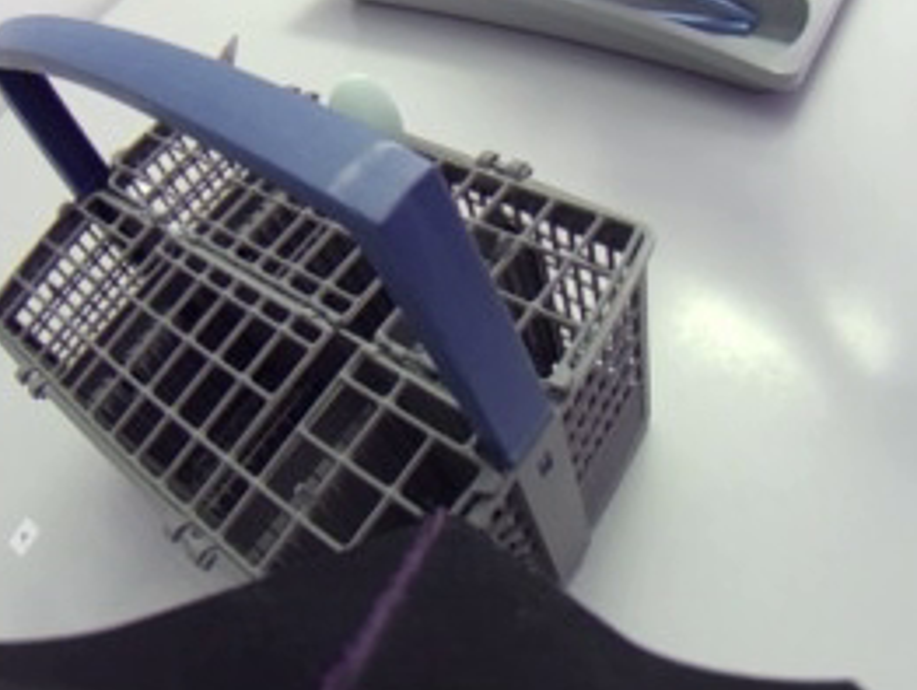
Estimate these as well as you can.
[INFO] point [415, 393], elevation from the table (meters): 0.117
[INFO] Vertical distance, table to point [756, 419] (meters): 0.000
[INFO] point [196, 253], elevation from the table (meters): 0.123
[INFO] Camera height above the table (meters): 0.301
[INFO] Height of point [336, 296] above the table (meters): 0.120
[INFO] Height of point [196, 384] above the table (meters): 0.119
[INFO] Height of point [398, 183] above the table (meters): 0.208
